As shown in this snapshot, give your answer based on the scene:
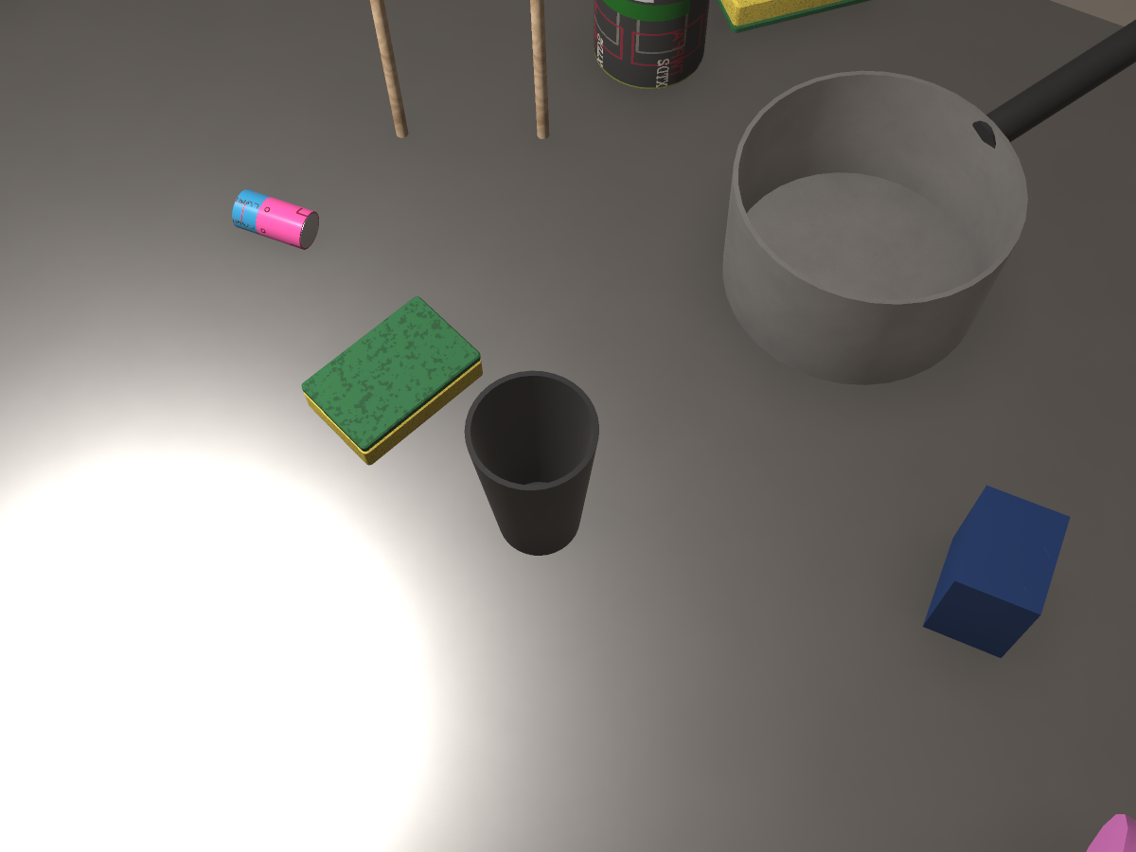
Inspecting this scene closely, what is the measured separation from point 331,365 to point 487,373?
0.096m

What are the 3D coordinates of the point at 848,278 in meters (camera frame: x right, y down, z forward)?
(0.180, -0.094, 0.834)

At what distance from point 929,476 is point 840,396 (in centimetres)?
7.3

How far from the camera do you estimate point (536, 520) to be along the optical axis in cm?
69.2

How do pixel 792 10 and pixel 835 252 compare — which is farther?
pixel 792 10

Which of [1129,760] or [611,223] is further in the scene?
[611,223]

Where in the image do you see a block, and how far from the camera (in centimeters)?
(997, 572), 66.8 centimeters

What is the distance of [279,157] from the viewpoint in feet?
2.924

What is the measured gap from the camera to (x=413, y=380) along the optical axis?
2.556 feet

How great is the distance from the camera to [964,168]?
0.815m

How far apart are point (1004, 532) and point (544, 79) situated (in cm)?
40.7

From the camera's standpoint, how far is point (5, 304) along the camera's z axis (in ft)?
2.751

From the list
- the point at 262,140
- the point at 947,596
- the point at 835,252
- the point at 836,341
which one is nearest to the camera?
the point at 947,596

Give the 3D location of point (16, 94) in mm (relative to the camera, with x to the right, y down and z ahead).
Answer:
(-391, -235, 921)

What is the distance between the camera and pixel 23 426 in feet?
2.614

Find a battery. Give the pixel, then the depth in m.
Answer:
(275,219), 0.837 m

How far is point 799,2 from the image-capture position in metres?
0.929

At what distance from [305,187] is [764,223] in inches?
12.18

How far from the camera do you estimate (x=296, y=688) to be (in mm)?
718
